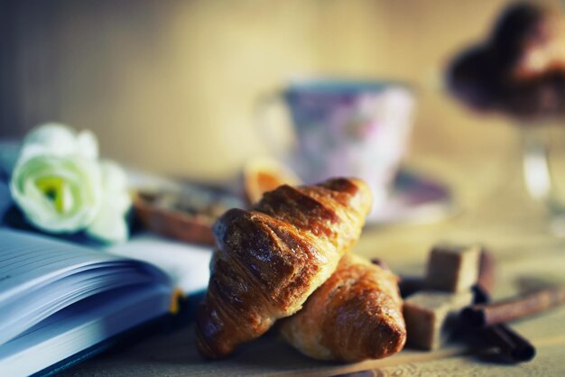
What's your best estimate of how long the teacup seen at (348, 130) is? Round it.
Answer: 4 inches
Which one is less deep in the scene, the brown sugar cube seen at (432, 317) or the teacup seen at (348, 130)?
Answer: the brown sugar cube
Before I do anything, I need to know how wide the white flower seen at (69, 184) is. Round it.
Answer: 3 inches
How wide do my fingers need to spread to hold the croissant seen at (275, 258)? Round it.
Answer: 2 inches
